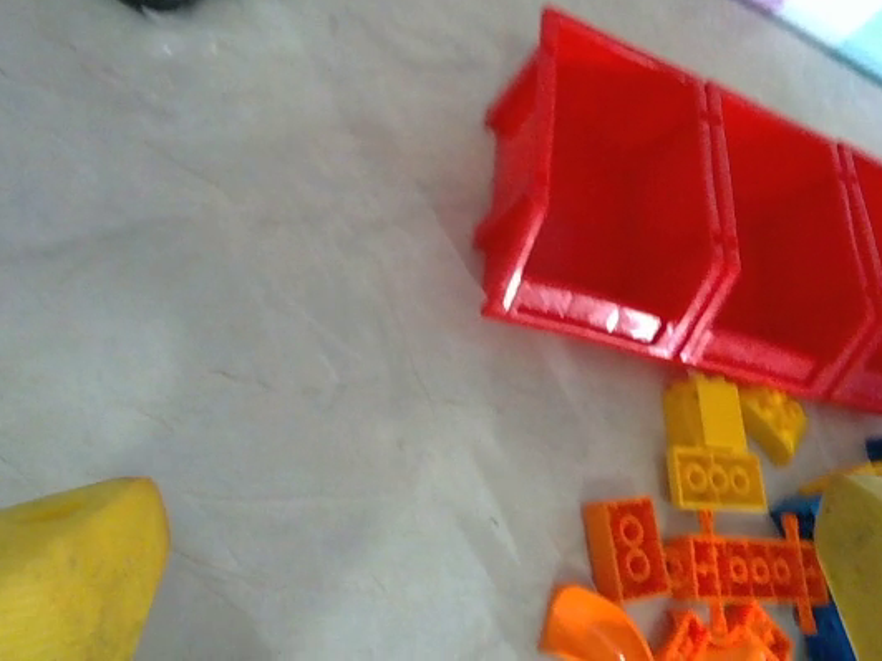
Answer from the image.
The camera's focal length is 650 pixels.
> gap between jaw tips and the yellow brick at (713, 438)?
approx. 30.9 cm
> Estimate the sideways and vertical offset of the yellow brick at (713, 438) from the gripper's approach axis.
right by 12.9 cm, down by 17.6 cm
